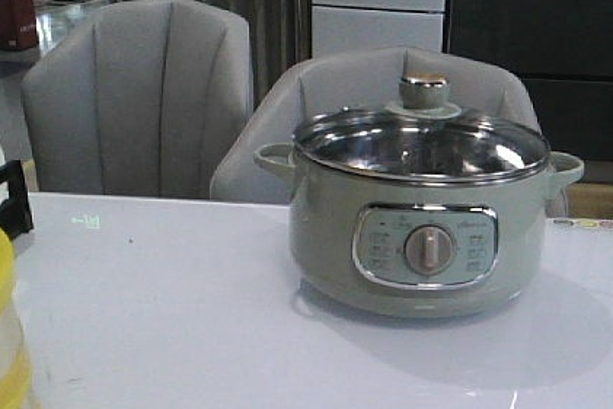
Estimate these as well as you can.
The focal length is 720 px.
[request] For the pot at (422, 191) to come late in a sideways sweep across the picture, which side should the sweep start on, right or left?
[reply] Left.
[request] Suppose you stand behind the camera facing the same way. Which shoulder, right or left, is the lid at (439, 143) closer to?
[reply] Right.
